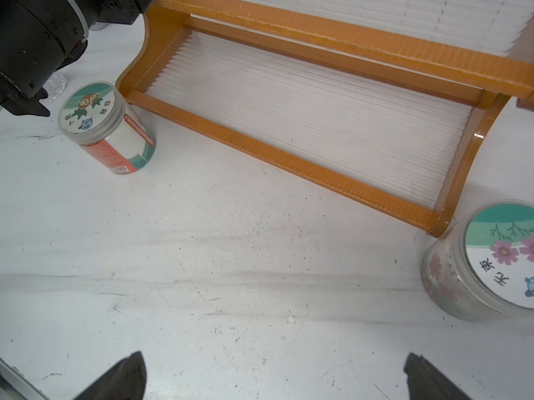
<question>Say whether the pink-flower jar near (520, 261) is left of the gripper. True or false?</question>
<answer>false</answer>
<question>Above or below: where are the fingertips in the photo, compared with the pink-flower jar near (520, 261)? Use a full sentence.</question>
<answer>The fingertips appear below the pink-flower jar near (520, 261) in the photo.</answer>
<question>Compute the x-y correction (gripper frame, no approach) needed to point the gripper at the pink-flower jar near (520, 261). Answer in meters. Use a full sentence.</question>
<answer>The alignment correction needed for the pink-flower jar near (520, 261) in the gripper's own frame is 0.180 m to the right and 0.027 m down.</answer>
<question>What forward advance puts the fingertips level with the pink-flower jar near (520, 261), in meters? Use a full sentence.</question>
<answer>To be level with the pink-flower jar near (520, 261), the gripper must still advance 0.102 m.</answer>
